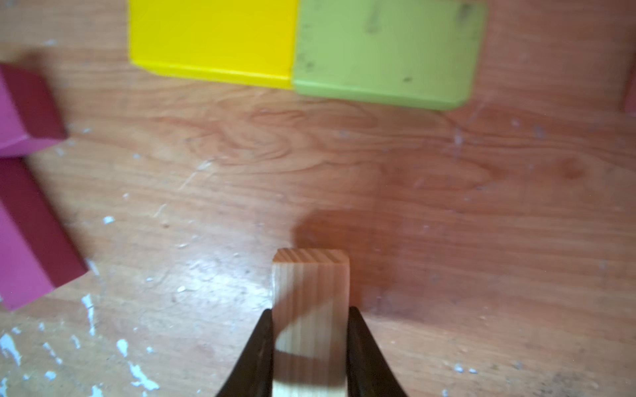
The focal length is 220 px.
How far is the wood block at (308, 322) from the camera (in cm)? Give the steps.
True size ≈ 2.6 cm
Edges: (273, 322), (347, 323)
Size in pixels = √((347 - 273)² + (323 - 322)²) = 74 px
Depth = focal length × true size / size in pixels = 220 × 2.6 / 74 = 7.7 cm
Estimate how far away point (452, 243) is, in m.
0.097
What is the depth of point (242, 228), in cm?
10.5
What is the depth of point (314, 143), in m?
0.096
